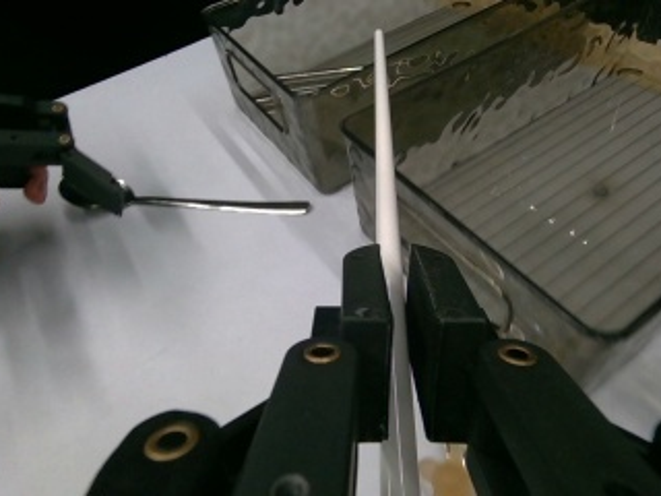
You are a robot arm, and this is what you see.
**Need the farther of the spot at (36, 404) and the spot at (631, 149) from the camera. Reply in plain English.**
In this photo, of the spot at (36, 404) and the spot at (631, 149), the more distant one is the spot at (631, 149).

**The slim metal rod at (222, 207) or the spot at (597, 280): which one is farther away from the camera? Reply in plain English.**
Of the slim metal rod at (222, 207) and the spot at (597, 280), the one sitting further away is the slim metal rod at (222, 207).

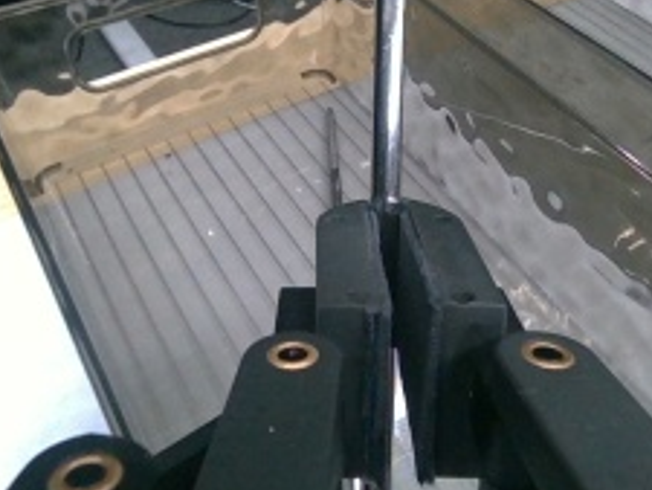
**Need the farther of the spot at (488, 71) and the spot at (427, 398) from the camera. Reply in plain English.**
In this photo, of the spot at (488, 71) and the spot at (427, 398), the more distant one is the spot at (488, 71).

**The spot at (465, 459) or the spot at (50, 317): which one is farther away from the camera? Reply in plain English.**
Of the spot at (465, 459) and the spot at (50, 317), the one sitting further away is the spot at (50, 317).

